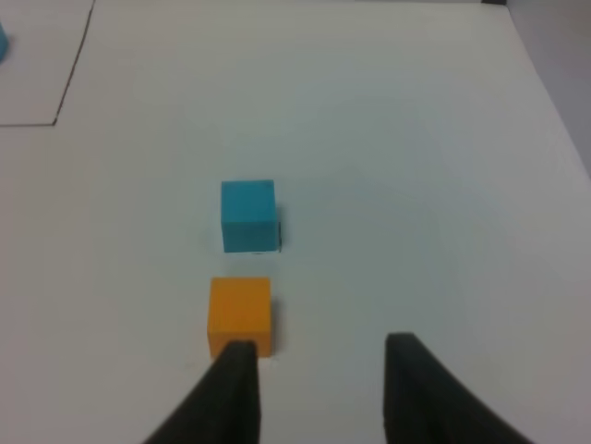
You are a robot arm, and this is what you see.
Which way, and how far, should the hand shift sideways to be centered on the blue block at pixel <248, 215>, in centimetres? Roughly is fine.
Left 4 cm.
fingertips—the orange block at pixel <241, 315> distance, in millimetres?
Around 239 mm.
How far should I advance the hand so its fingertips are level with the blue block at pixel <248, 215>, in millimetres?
Around 276 mm.
